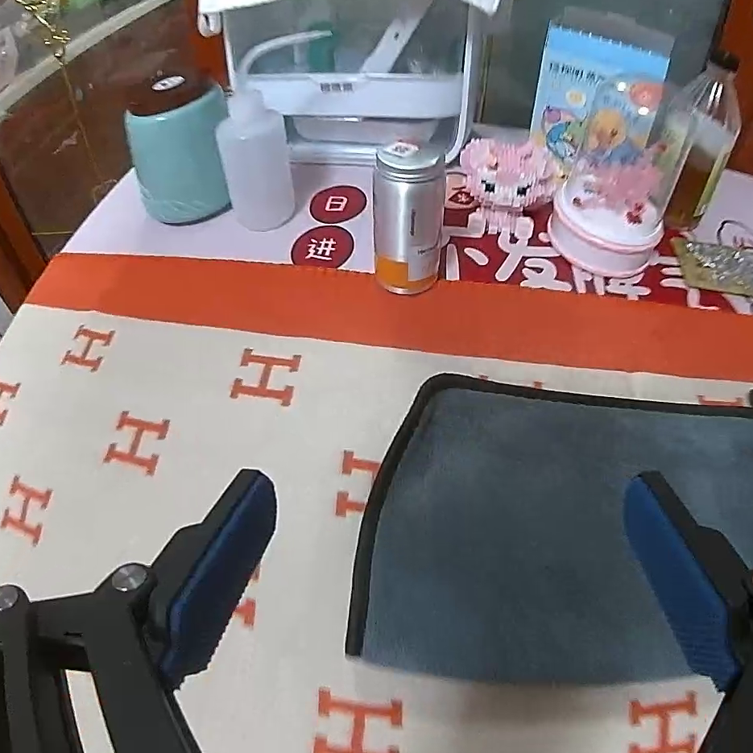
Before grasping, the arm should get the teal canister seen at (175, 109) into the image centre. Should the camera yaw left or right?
left
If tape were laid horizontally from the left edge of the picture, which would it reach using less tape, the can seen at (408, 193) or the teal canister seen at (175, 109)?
the teal canister
